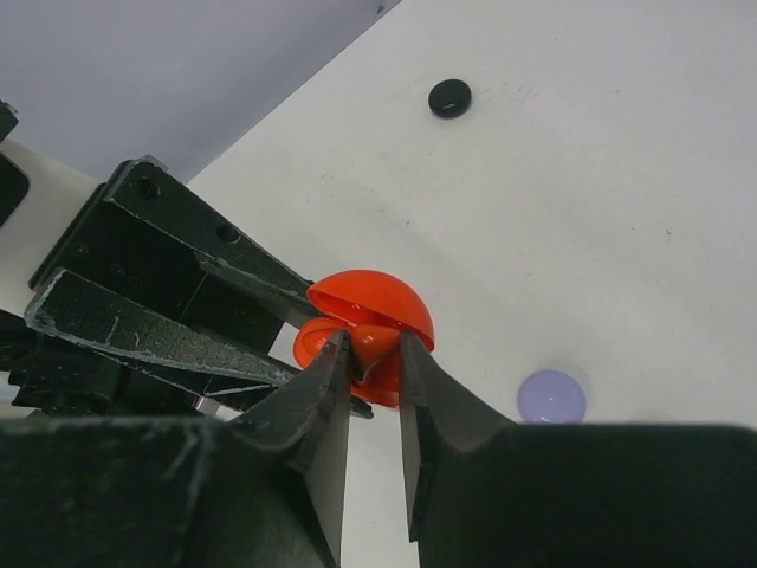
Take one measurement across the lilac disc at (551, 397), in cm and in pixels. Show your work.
Real span ~ 4.8 cm
Opposite edges: (518, 397), (584, 397)
Apparent span = 584 - 518 = 66 px
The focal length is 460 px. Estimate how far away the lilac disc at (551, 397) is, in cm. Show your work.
Distance from the camera = focal length * real span / apparent span = 460 * 4.8 / 66 = 33.5 cm
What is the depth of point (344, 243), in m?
0.490
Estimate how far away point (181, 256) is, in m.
0.193
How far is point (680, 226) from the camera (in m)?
0.393
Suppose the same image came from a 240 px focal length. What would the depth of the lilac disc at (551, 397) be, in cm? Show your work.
Distance from the camera = focal length * real span / apparent span = 240 * 4.8 / 66 = 17.5 cm
